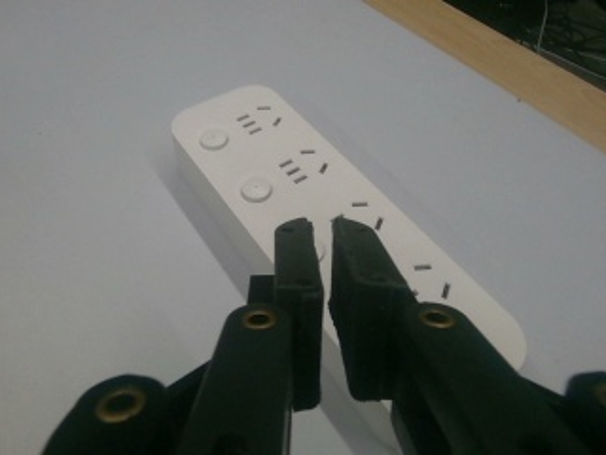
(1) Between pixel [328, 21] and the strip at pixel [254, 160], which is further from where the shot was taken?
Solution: Pixel [328, 21] is further.
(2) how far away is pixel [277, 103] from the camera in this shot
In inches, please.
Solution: Roughly 9.4 inches.
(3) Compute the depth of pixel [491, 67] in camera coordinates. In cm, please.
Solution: It's about 35.5 centimetres away.
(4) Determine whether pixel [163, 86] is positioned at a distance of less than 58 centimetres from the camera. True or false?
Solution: true
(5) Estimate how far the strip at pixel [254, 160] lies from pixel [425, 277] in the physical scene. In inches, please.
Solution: About 4.0 inches apart.
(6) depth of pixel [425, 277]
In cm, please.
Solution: 18.0 centimetres or so.
